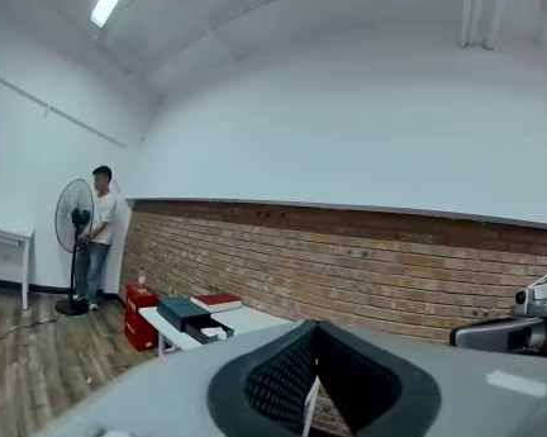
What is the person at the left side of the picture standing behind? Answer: It is a black pedestal fan.
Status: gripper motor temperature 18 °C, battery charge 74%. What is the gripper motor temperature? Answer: The gripper motor temperature is 18 °C.
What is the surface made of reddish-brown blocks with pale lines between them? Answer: It is the brick-patterned lower part of the wall.
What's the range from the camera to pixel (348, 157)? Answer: The depth is 939 mm.
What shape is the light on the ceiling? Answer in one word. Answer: Rectangular
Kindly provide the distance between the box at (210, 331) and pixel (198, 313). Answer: approx 132 mm
